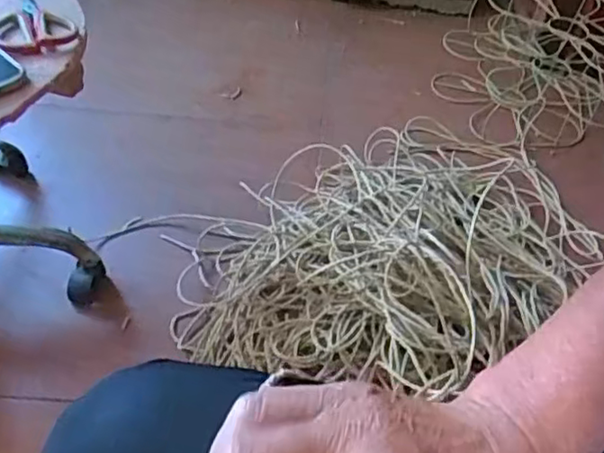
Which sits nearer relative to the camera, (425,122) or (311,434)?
(311,434)

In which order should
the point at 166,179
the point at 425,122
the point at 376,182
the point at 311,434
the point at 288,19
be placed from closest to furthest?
the point at 311,434, the point at 376,182, the point at 166,179, the point at 425,122, the point at 288,19

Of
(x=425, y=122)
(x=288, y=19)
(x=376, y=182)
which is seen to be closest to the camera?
(x=376, y=182)

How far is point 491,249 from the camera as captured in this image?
96.2 centimetres

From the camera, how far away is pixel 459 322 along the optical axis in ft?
2.700

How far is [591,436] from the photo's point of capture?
288 millimetres

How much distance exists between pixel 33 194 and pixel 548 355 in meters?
0.968

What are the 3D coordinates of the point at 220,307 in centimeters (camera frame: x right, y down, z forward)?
(-10.8, 10.7, 85.0)

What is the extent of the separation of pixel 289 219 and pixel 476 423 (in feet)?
2.237

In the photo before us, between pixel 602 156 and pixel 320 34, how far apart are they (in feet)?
2.353

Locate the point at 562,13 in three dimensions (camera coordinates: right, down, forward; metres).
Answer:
(0.574, -0.468, 1.278)

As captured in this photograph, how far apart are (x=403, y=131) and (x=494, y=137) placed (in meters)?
0.194

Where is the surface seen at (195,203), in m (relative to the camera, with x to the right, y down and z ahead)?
(-0.185, -0.043, 1.099)

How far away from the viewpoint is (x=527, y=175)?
45.00 inches

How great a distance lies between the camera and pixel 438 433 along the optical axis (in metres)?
0.262

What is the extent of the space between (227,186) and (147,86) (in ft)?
0.970

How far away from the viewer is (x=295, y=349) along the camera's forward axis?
84.1 cm

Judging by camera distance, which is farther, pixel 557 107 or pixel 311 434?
pixel 557 107

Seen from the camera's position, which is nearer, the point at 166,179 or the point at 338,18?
the point at 166,179

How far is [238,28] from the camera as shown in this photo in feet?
4.683

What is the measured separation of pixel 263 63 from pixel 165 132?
36.2 cm

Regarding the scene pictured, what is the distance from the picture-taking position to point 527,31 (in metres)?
1.245

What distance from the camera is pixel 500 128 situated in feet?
4.043
